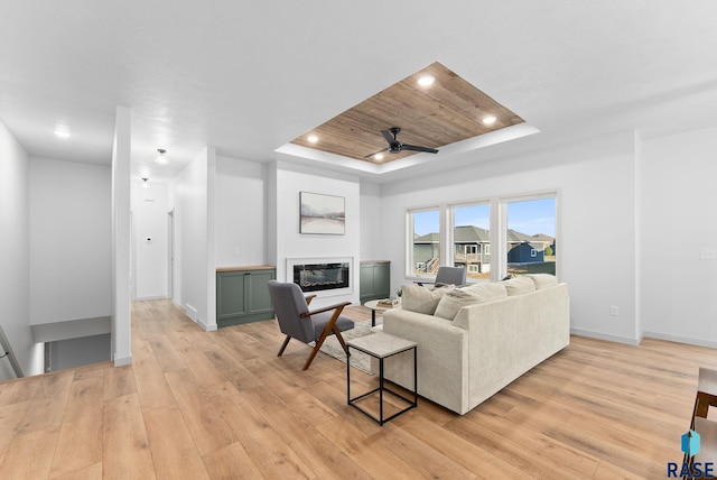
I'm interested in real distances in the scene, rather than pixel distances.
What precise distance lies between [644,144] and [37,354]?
1000 cm

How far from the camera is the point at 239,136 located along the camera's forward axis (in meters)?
4.25

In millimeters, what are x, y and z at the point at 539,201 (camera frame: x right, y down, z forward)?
(2795, -597, 4852)

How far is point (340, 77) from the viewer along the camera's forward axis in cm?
277

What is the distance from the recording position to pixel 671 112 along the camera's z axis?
3430mm

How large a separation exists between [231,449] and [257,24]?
276cm

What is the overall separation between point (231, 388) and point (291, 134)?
307 centimetres

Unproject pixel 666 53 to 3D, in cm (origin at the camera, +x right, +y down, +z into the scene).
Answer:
(234, -142, 239)

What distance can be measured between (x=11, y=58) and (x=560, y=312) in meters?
5.60

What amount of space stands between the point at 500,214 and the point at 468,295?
3241 millimetres

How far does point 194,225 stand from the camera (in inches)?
208

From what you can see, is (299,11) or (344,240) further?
(344,240)

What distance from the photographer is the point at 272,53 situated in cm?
243

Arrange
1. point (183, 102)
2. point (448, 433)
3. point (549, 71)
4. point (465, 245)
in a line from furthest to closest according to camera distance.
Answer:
point (465, 245) → point (183, 102) → point (549, 71) → point (448, 433)

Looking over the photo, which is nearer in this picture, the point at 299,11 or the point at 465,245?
the point at 299,11

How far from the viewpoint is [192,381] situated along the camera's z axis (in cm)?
292

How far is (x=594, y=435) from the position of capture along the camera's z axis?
82.0 inches

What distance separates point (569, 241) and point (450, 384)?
3.36 meters

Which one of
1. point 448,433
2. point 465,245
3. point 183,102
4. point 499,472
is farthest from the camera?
point 465,245

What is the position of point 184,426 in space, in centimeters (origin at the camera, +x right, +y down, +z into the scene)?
(-123, 132, 221)

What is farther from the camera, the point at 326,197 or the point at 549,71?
the point at 326,197

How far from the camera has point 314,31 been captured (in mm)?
2182

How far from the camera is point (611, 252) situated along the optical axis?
13.5 feet
